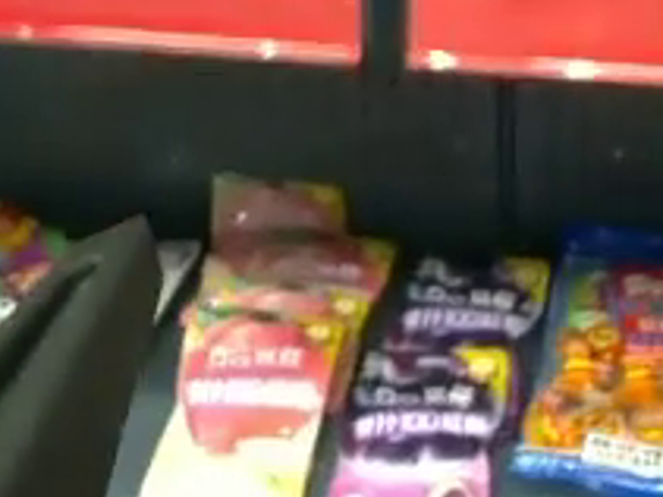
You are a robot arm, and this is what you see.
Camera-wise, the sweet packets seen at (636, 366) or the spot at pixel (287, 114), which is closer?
sweet packets seen at (636, 366)
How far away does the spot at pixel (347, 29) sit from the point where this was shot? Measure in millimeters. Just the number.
380
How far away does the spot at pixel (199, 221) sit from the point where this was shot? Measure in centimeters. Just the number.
90.0
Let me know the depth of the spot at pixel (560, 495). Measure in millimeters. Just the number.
639
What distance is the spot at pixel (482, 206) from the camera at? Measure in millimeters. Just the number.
811
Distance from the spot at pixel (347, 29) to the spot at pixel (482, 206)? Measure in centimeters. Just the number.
44.8
